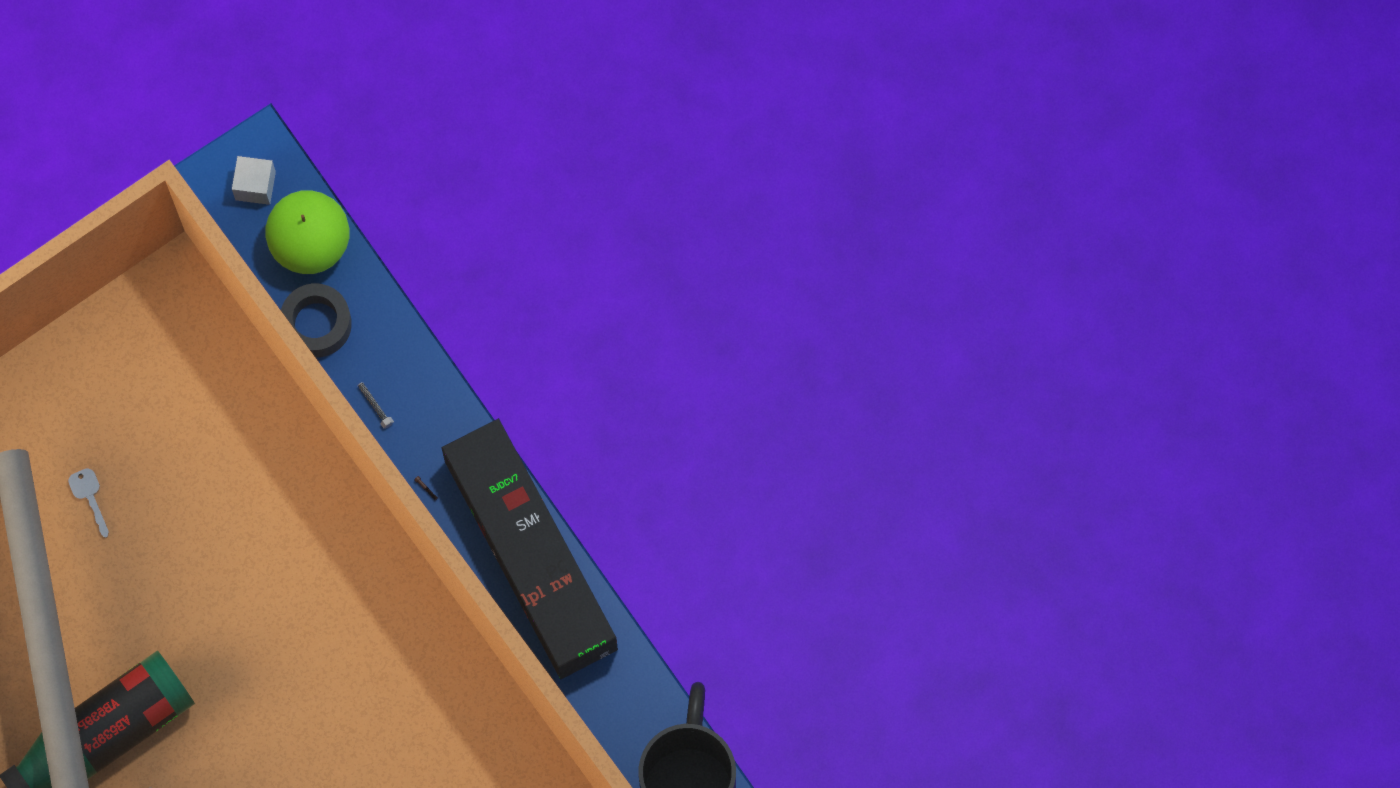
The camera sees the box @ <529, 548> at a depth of 3.16 metres.
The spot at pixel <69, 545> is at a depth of 3.20 metres.
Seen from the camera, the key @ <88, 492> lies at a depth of 3.21 metres.
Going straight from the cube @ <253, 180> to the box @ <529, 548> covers 0.35 metres.
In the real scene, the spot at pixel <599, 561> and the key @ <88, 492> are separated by 0.92 metres, point to point.
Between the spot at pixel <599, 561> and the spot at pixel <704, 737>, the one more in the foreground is the spot at pixel <704, 737>.
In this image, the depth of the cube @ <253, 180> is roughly 3.25 metres.
